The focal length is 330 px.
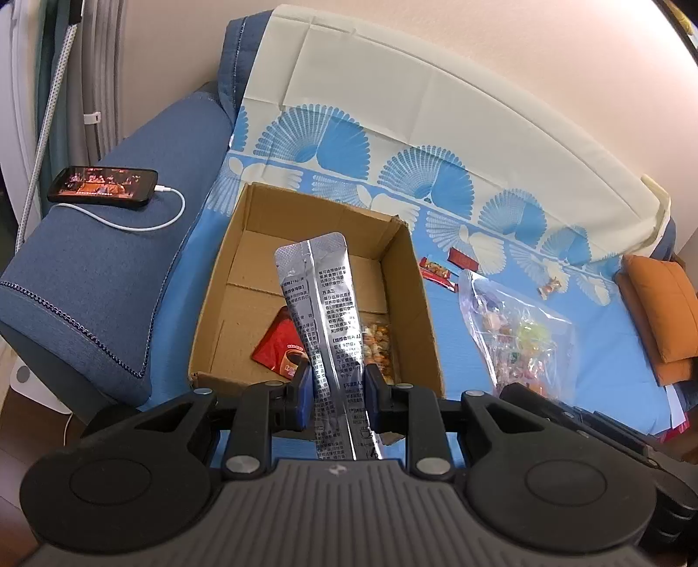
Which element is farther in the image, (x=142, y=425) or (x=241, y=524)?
(x=142, y=425)

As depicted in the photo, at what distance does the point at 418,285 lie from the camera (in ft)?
1.561

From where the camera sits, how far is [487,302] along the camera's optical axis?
68.7 cm

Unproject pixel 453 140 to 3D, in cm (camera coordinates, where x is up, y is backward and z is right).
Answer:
(38.2, -72.5, 28.7)

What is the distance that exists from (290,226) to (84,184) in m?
0.358

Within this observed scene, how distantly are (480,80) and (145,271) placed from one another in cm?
83.5

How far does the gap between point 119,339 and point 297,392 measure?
12.21 inches

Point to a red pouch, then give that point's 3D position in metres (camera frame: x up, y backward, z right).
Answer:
[279,347], at (-0.076, -0.433, -0.082)

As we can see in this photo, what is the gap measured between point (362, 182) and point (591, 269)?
0.964 meters

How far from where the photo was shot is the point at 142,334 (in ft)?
1.176

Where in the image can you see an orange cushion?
(663,305)

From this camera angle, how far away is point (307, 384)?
12.0 cm

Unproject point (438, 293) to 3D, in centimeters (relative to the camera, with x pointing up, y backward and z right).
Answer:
(-0.4, -66.2, 20.6)

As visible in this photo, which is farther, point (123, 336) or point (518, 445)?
point (123, 336)

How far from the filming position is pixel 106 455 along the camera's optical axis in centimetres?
5.2

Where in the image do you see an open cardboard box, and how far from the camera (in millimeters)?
[419, 314], 452 millimeters

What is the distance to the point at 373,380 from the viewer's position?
0.400 ft

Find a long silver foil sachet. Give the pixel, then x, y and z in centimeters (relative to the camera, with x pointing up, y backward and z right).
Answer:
(325, 305), at (-0.7, -15.7, -0.7)

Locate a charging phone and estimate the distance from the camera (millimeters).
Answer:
[103, 186], 333 millimeters

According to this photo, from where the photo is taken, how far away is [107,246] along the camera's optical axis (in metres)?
0.309

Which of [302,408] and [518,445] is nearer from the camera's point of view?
[518,445]

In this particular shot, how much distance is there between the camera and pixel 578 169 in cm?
76.9
